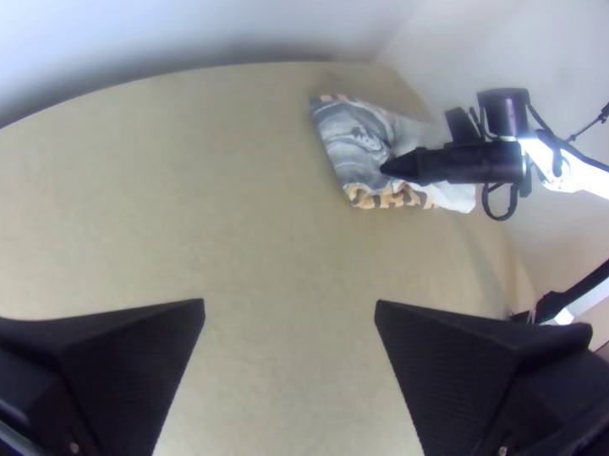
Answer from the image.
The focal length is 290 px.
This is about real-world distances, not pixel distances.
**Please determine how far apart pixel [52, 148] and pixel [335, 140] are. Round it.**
0.36 m

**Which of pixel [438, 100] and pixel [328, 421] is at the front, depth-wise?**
pixel [328, 421]

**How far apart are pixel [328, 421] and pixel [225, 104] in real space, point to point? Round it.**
0.39 m

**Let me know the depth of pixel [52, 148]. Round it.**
0.21 m

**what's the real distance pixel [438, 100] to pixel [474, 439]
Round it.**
1.10 m

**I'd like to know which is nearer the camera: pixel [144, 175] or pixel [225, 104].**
pixel [144, 175]

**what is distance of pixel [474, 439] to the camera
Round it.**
0.05 m

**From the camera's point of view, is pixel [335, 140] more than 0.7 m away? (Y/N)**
N

